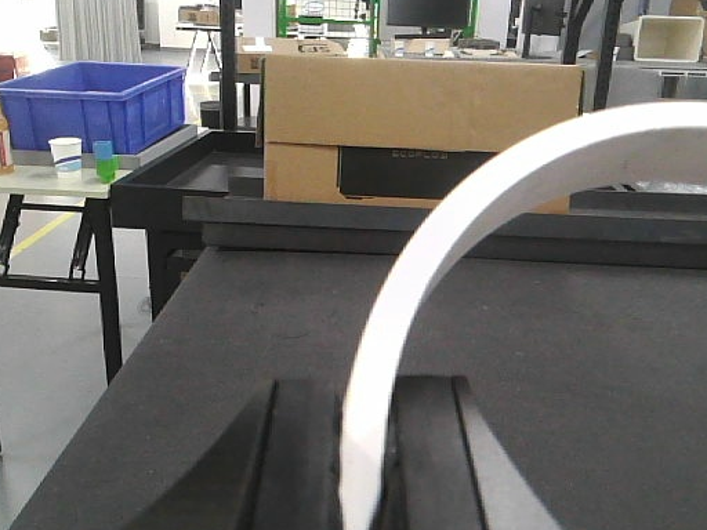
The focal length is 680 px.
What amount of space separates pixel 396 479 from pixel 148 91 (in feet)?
6.247

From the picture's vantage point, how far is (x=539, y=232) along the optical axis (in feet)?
3.432

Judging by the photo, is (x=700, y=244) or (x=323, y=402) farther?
(x=700, y=244)

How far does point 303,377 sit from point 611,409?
31.1 centimetres

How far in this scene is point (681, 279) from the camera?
1.011 m

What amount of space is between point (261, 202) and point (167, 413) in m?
0.449

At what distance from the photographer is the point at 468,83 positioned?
3.313ft

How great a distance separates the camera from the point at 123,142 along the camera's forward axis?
1.723 metres

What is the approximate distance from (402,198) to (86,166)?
0.972m

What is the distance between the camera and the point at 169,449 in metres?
0.619

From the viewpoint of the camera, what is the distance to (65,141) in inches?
64.99

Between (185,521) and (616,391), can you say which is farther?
(616,391)

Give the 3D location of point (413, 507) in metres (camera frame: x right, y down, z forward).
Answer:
(0.006, 0.026, 0.075)

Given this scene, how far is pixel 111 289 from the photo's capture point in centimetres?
164.7

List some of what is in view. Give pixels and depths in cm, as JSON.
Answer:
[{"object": "side table", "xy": [20, 175], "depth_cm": 164.1}]

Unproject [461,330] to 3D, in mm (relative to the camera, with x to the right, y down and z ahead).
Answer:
(132, 80, 842)

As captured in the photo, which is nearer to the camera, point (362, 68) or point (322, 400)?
point (322, 400)

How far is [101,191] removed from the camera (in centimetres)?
154.3
